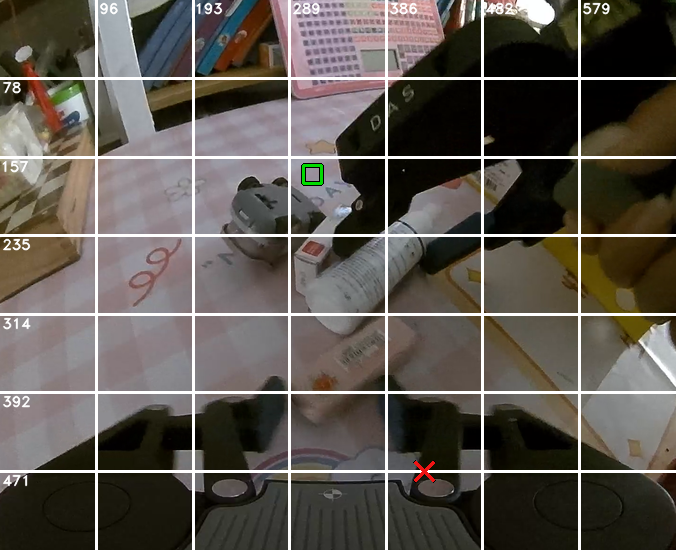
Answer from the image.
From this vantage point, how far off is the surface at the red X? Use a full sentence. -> From the lens, the surface at the red X is about 6.3 cm away.
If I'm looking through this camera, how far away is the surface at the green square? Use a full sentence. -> From the lens, the surface at the green square is about 30.6 cm away.
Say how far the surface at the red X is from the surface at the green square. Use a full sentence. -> A string stretched from the surface at the red X to the surface at the green square would measure 27.8 cm.
